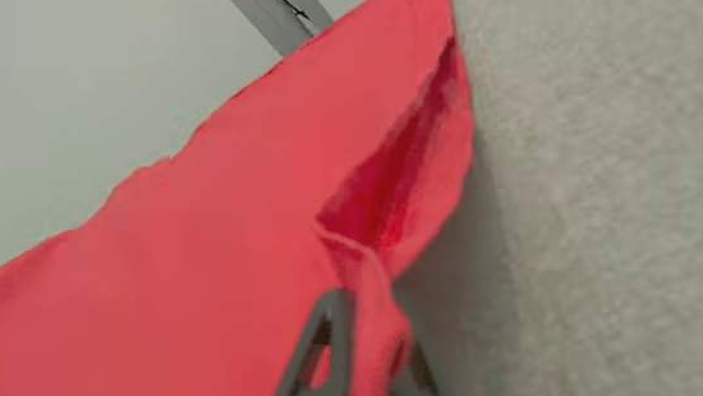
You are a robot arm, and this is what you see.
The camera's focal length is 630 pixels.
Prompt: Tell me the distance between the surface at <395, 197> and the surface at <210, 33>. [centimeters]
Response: 51.5 cm

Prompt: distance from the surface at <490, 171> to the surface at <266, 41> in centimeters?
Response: 50.7 cm

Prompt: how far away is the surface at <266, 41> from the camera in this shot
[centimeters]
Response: 63.9 cm

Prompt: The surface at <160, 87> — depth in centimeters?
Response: 66.1 cm

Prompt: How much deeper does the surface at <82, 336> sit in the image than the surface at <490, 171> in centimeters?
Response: 5.7 cm

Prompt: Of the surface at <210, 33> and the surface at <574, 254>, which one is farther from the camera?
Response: The surface at <210, 33>

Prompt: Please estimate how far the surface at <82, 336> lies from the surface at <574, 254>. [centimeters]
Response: 17.8 cm

